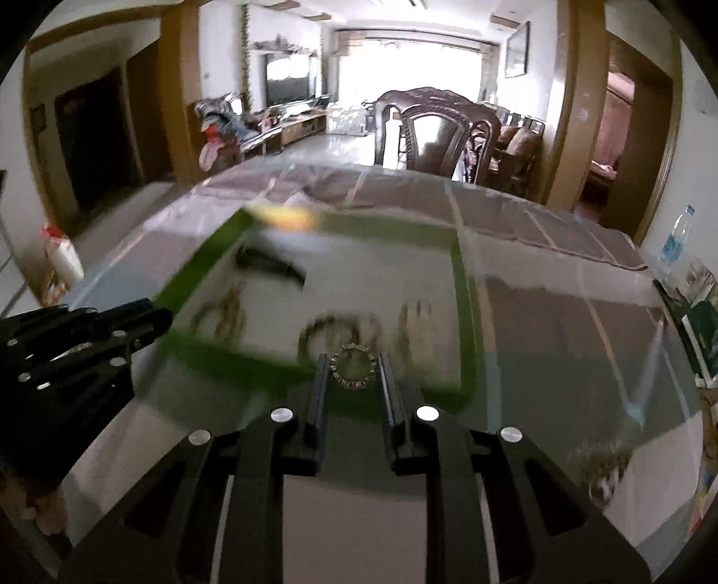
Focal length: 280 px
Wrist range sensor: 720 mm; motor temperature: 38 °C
If I'm looking through this camera, how far away is the green box at pixel (462, 288)? 244 mm
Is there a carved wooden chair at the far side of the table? Yes, a dark carved wooden chair stands at the far side of the table.
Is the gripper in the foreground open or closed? The gripper is slightly open, with its fingers close together around a small ring of beads.
Who's closer to the camera, the spot at (138, 276) or the spot at (293, 418)? the spot at (293, 418)
How far does the spot at (480, 338) lie from the point of view of this shot? 277 mm
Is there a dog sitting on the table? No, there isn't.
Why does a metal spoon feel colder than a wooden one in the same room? Metal conducts heat away from your hand faster than wood does.
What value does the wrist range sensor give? 720 mm
